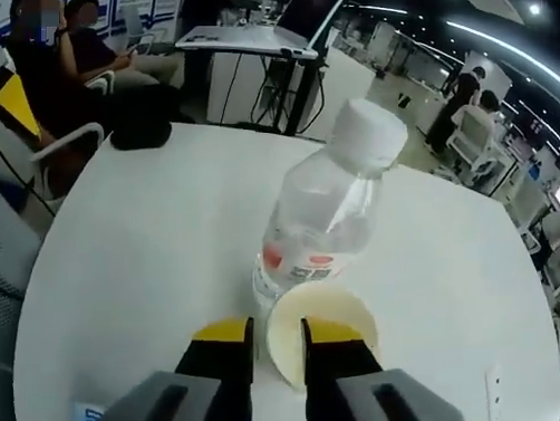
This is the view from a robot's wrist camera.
What's the length of the vector from the pale yellow paper cup located at (338, 304) to the spot at (389, 329)?
A) 0.61 m
B) 1.31 m
C) 0.13 m
D) 0.29 m
C) 0.13 m
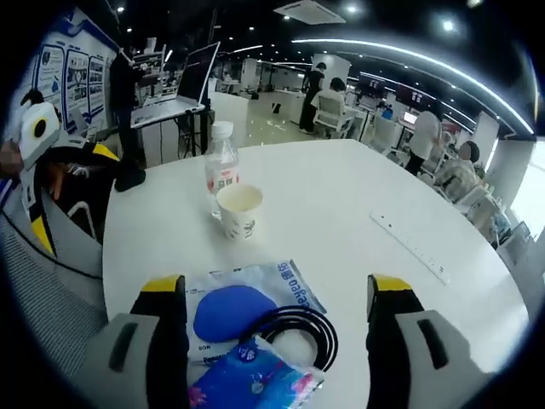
What's the length of the vector from the spot at (283, 273) to the disc packet located at (234, 311)?
A) 0.13 m
B) 0.04 m
C) 0.09 m
D) 0.06 m
C) 0.09 m
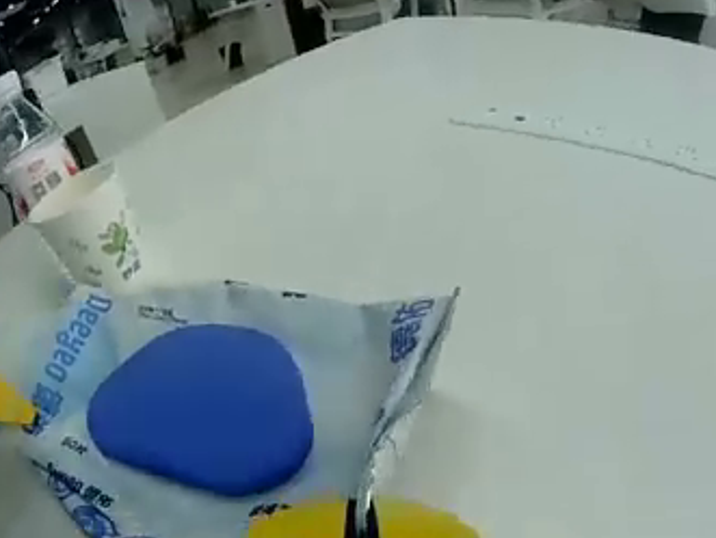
What's the length of the vector from the spot at (414, 137) to the thin strip located at (613, 141)?
A) 0.30 m
B) 0.18 m
B) 0.18 m
